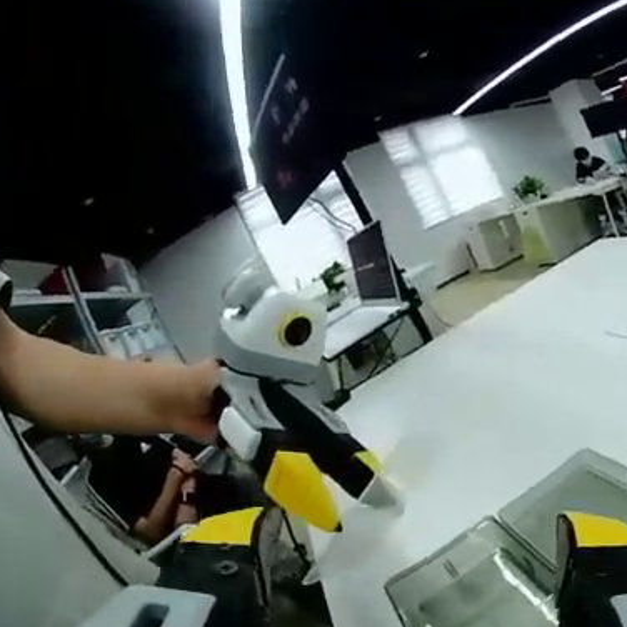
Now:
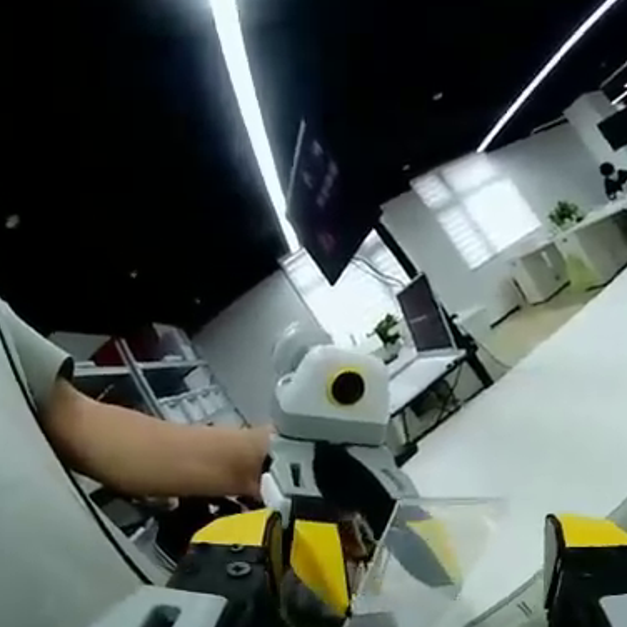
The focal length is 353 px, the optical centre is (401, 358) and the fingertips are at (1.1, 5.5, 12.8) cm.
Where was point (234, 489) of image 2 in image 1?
[168, 427]
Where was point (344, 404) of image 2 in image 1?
[292, 345]
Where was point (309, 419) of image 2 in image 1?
[261, 356]
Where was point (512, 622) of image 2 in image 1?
[437, 581]
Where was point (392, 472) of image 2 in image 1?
[330, 416]
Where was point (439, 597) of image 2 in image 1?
[361, 548]
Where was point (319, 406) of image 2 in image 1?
[271, 345]
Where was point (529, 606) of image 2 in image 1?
[454, 565]
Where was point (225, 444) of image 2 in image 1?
[163, 381]
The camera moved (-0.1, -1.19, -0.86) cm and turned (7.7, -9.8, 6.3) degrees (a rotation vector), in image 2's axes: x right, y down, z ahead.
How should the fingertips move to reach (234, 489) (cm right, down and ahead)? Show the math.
Same point in image 1: (168, 427)
Lens distortion: too large to triangulate
Depth by eye: about 29.2 cm
Right of the camera: about -16.0 cm
Down from the camera: about 12.5 cm
From the fingertips = (right, down, depth) - fingertips = (-16.0, 12.5, 29.2) - (1.1, 5.5, 12.8) = (-17.1, 7.0, 16.4) cm
Would the fingertips close on that exact spot? no
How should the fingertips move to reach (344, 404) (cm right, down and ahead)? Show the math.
Same point in image 1: (292, 345)
Lens distortion: too large to triangulate
Depth by eye: about 22.4 cm
Right of the camera = (x - centre x) * depth / focal length = (344 - 401) * 22.4 / 353 = -3.6 cm
Down from the camera = (y - centre y) * depth / focal length = (404 - 358) * 22.4 / 353 = 2.9 cm
From the fingertips = (right, down, depth) - fingertips = (-3.6, 2.9, 22.4) - (1.1, 5.5, 12.8) = (-4.7, -2.6, 9.6) cm
Would the fingertips close on that exact spot? no
